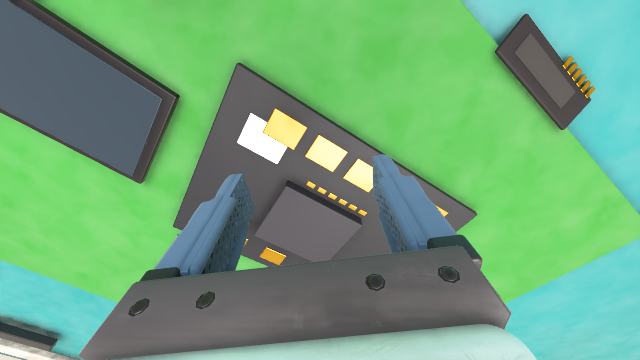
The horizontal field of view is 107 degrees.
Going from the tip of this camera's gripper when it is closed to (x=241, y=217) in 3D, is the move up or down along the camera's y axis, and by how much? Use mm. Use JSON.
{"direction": "down", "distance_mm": 19}

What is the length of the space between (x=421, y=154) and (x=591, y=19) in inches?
6.38

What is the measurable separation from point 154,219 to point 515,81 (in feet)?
1.37

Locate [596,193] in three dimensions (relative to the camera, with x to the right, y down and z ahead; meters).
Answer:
(0.308, 0.015, 0.264)

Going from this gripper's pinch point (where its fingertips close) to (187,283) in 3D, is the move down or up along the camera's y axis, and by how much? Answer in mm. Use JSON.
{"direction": "down", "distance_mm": 26}

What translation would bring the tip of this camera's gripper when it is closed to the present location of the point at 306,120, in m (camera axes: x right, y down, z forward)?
(-0.006, -0.058, 0.069)

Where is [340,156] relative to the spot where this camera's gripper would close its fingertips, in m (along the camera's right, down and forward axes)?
(0.027, -0.026, 0.085)

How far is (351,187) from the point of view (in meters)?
0.26

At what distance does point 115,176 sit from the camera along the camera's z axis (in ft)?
0.89

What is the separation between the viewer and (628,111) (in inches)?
8.88

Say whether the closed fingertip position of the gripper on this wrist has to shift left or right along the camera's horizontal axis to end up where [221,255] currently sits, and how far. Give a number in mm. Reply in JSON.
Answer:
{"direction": "left", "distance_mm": 39}

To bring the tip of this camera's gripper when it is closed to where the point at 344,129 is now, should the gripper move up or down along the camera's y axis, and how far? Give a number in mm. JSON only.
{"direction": "up", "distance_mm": 51}

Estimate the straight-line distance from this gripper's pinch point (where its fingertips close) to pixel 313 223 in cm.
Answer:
12.5

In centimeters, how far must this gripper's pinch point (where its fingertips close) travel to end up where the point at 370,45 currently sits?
13.1

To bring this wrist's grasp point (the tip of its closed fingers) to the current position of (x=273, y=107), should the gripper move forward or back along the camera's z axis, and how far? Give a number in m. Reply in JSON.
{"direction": "forward", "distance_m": 0.064}

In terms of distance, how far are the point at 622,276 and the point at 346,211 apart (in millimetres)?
428

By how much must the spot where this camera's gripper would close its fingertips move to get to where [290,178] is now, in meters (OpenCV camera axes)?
(-0.026, -0.004, 0.102)

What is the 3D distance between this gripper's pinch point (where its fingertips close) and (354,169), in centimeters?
10.2

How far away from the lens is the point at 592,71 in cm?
20.9

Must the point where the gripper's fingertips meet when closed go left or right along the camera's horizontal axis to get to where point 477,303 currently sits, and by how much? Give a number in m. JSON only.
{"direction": "right", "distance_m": 0.040}
